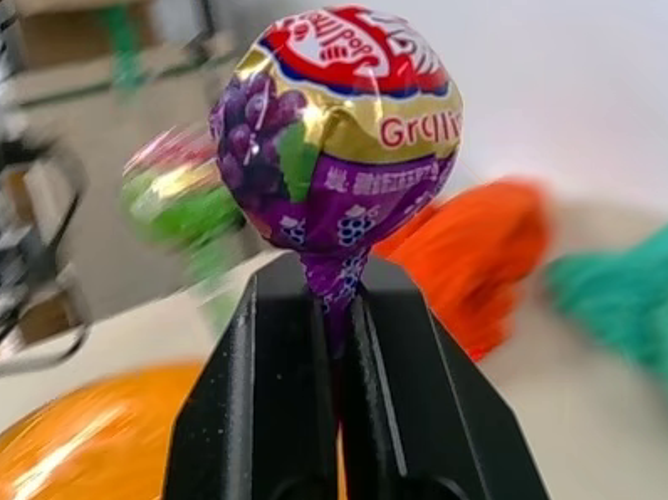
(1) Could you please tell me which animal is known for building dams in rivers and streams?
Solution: Beavers are known for building dams in rivers and streams.
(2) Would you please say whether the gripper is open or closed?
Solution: Closed, holding something
(3) How far is the purple lollipop at x=339, y=130 from where the picture was taken? [millimeters]
Solution: About 70 millimeters
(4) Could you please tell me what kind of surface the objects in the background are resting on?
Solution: A pale, beige tabletop
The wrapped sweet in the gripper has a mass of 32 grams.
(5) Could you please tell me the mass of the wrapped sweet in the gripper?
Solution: 32 grams
(6) How wide does the hand have to open to take the purple lollipop at x=339, y=130? [millimeters]
Solution: About 26 millimeters
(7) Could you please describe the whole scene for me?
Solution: A black gripper holds a wrapped grape lollipop with a purple, gold and red wrapper. Behind it, on a pale surface, are a shiny orange object, a crumpled red-orange item and a teal one, all blurred. Another lollipop-like object with a green and pink wrapper is also out of focus, and there is a pale wall at the back.
